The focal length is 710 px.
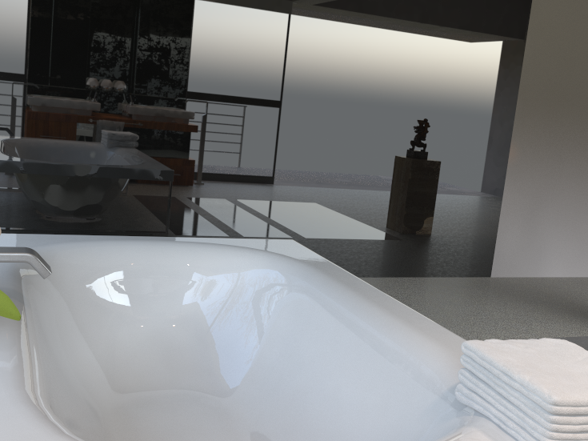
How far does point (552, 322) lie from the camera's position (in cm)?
416

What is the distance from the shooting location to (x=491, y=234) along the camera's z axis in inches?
201

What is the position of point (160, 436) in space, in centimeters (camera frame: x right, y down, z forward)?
(-42, 69, 227)

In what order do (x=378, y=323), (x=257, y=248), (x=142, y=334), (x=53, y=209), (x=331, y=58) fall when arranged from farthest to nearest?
(x=331, y=58), (x=53, y=209), (x=257, y=248), (x=142, y=334), (x=378, y=323)

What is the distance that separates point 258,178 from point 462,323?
147 cm

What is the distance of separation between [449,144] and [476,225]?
25.1 inches

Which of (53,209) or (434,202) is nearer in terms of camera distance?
(53,209)

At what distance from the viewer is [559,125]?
514 cm

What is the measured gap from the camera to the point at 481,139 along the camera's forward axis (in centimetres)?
490

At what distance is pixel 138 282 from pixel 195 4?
6.25 feet

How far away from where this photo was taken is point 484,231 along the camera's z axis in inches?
199

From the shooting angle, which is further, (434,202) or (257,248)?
(434,202)

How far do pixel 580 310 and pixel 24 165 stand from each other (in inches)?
135

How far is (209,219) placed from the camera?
14.0ft

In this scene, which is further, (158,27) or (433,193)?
(433,193)

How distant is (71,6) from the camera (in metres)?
3.73

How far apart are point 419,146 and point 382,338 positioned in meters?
2.82

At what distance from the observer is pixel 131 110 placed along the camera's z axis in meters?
3.96

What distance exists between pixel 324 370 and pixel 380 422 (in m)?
0.36

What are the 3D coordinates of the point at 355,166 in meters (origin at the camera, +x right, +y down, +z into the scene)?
(0.40, -0.35, 4.57)

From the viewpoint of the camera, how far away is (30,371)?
1532 mm

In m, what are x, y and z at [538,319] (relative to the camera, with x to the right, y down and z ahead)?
(1.44, 0.58, 4.18)

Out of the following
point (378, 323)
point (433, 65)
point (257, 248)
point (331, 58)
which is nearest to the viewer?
point (378, 323)
